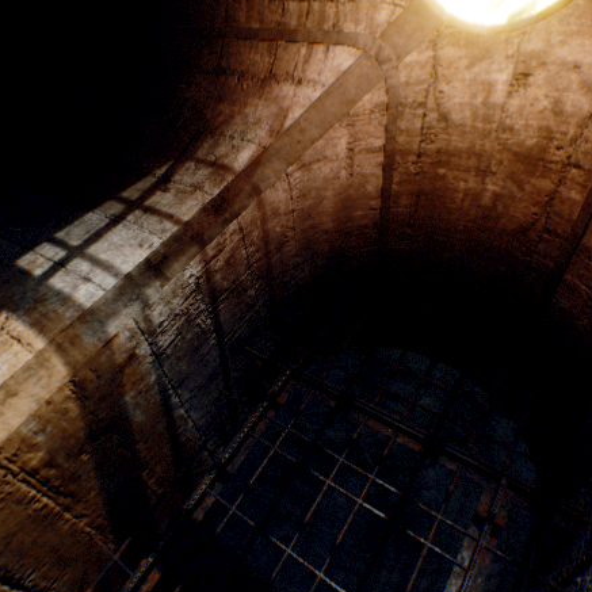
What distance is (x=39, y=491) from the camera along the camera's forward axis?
4.97 feet

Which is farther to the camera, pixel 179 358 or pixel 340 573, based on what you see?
pixel 340 573

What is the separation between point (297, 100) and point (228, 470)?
1.79 meters

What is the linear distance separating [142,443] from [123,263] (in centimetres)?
87

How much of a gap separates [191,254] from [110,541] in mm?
1464

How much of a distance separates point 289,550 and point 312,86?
203cm

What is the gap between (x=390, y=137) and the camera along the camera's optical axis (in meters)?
2.09

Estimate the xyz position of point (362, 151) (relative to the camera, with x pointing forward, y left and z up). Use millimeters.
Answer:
(2149, -304, 696)

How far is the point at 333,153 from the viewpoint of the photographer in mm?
2122

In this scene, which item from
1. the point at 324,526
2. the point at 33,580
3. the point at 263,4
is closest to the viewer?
the point at 33,580

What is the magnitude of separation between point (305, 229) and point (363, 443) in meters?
3.26

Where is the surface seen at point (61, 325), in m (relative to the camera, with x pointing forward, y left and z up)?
(1.52, 0.88, -0.11)

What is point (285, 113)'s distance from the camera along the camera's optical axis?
6.71ft

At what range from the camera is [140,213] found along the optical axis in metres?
1.94

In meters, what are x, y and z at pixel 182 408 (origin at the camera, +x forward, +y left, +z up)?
(2.15, 0.59, -0.58)

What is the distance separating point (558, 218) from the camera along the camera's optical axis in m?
2.02

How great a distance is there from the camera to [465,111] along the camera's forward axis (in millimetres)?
1972

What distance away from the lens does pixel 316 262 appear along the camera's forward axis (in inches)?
101

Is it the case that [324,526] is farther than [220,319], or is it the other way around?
[324,526]

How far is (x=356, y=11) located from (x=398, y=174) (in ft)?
2.43

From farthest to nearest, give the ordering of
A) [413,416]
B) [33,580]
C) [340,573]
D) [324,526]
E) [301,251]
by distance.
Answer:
[324,526]
[340,573]
[413,416]
[301,251]
[33,580]

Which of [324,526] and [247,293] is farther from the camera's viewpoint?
[324,526]

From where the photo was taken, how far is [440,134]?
208 centimetres
